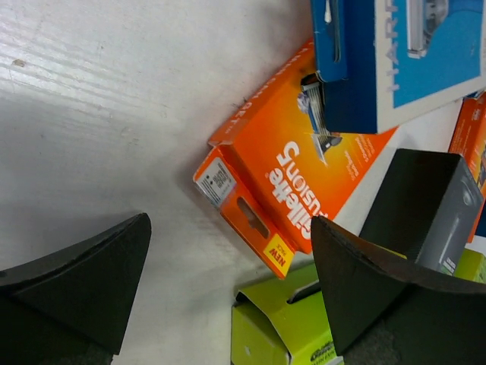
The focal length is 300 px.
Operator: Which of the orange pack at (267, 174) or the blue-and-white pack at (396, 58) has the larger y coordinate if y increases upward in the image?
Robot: The blue-and-white pack
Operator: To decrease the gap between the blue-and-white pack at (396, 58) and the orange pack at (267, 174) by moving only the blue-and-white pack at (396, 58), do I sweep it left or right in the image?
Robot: Left
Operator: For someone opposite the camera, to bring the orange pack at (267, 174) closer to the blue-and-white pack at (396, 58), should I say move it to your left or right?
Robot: Left
